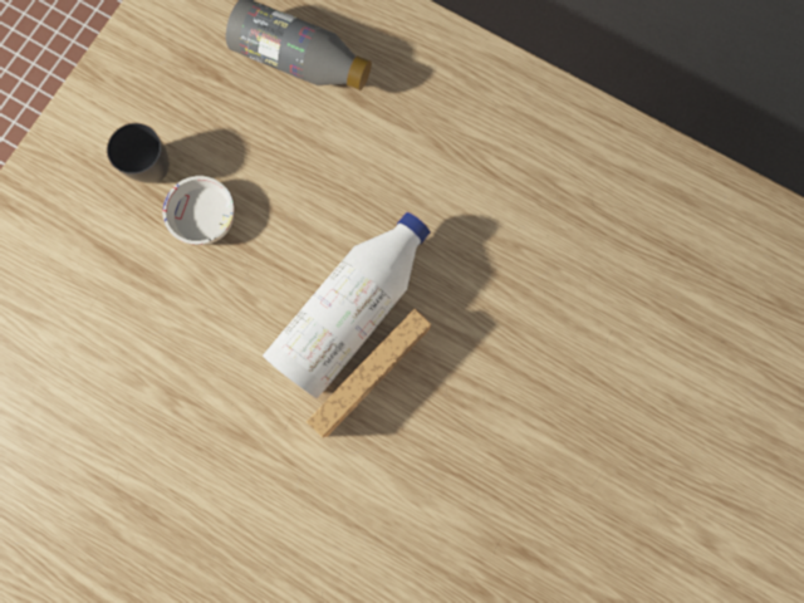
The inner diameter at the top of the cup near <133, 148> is 4.8 cm.
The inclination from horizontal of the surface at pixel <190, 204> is 0°.
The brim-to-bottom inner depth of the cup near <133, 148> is 4.0 cm.
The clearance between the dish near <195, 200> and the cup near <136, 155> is 1.8 cm.
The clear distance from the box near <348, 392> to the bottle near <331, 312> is 0.8 cm.
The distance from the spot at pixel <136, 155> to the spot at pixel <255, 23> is 17.2 cm.
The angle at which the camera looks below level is 80°.
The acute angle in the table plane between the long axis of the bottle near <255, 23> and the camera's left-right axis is 24°.
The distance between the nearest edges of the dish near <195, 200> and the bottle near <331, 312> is 10.8 cm.
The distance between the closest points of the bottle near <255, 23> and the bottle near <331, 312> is 13.4 cm.
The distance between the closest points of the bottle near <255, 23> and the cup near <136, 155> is 11.2 cm.
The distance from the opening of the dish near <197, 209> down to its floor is 1.6 cm.
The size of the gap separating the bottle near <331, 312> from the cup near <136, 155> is 18.9 cm.
